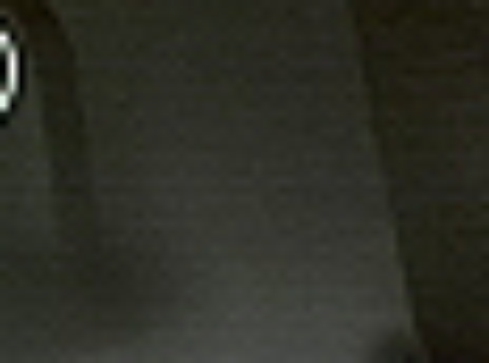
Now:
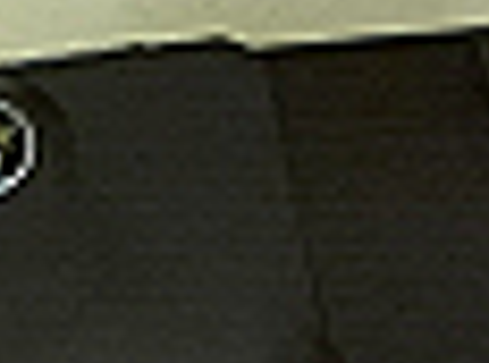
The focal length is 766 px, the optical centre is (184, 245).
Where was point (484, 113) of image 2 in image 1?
out of view
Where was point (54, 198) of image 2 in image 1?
[45, 142]
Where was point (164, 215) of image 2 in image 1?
[202, 170]
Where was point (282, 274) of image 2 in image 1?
[365, 258]
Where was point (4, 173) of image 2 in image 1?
out of view
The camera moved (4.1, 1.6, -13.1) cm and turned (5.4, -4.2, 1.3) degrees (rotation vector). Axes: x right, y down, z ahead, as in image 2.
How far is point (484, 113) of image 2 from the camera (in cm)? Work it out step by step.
In image 1: out of view, so can't triangulate
Estimated depth ≈ 52.6 cm
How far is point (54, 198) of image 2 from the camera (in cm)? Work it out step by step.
In image 1: (45, 142)
Lens distortion: small
Corrected for the turn = (45, 142) rotated by (-5.4, 4.2, -1.3) degrees = (102, 218)
Disparity in x = 102 - 54 = 48 px
Pixels from centre = 102 - 184 = -82 px
Depth = (focal length × move right - pixels from centre × move ahead) / disparity = (766 × 4.1 - (-82) × (-13.1)) / 48 = (3140.6 - 1074.2) / 48 = 2066.4 / 48 = 43.1 cm
